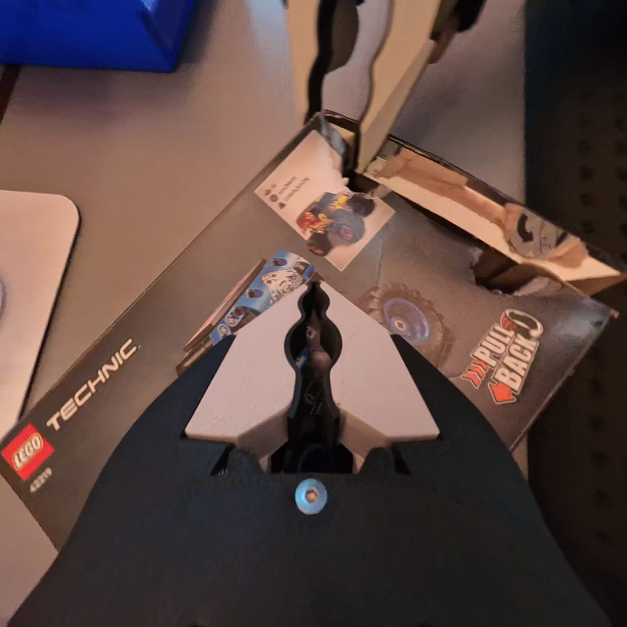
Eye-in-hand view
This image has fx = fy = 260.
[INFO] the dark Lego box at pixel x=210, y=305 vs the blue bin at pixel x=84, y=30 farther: The blue bin.
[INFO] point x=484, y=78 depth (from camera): 23.0 centimetres.
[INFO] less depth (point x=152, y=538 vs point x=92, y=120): Point x=152, y=538.
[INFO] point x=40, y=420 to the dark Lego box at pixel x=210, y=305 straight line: 10.4 centimetres.
